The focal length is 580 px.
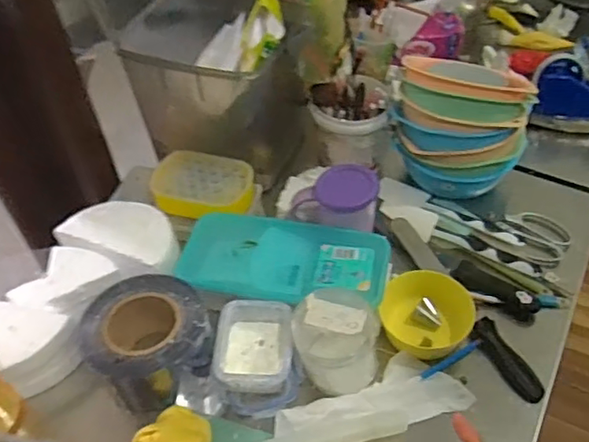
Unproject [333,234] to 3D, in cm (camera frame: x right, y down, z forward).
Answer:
(5.2, 1.8, 75.3)

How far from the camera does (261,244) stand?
0.742m

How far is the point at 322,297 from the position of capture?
63.6cm

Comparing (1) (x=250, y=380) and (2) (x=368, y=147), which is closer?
(1) (x=250, y=380)

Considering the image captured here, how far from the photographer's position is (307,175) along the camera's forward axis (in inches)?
34.62

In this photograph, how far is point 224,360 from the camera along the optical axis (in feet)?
2.187

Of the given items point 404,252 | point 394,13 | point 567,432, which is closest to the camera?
point 404,252

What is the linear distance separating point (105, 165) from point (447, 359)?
530 millimetres

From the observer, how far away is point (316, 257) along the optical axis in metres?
0.726

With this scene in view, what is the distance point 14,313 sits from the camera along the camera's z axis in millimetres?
661

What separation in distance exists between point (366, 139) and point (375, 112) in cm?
4.2

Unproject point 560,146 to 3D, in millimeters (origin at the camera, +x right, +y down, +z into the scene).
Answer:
(463, -129, 972)

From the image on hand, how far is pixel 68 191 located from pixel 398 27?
574 millimetres

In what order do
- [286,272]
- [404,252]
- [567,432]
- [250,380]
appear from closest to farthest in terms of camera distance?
1. [250,380]
2. [286,272]
3. [404,252]
4. [567,432]

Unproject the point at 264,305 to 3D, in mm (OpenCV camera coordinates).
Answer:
(-33, 99, 684)

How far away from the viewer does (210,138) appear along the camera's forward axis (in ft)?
2.982

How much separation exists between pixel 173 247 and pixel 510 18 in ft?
2.890

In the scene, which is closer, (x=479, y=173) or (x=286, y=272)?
(x=286, y=272)

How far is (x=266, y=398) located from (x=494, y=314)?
315 millimetres

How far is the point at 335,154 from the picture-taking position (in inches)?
33.83

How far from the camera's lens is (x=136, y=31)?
2.866ft

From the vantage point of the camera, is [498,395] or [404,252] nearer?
[498,395]

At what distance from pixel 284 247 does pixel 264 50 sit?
259 millimetres
